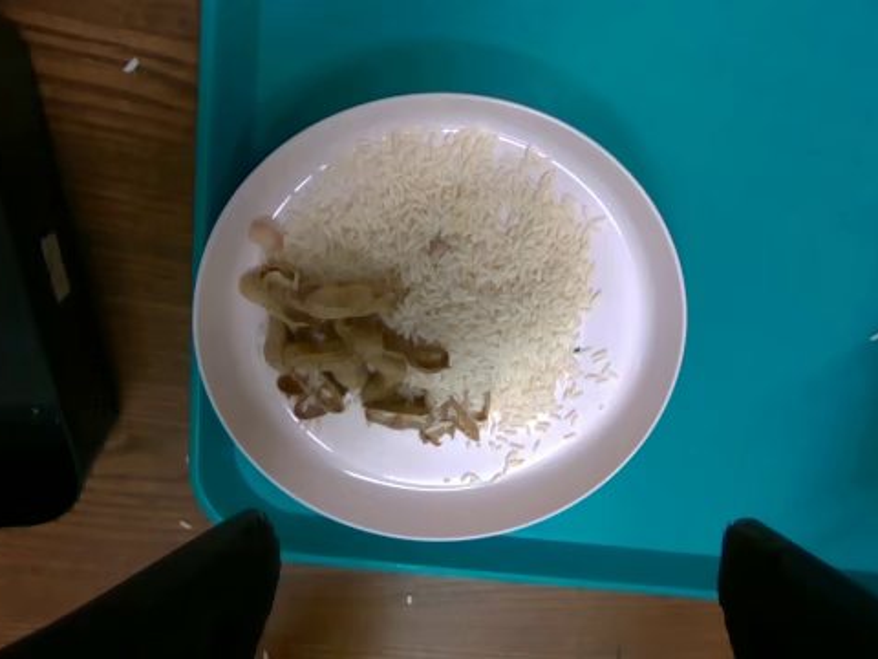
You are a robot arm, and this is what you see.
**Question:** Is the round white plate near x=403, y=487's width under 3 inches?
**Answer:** Nope.

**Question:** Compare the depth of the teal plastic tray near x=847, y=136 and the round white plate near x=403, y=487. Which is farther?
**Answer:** The round white plate.

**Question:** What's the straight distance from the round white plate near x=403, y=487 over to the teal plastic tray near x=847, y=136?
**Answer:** 23.4 centimeters.

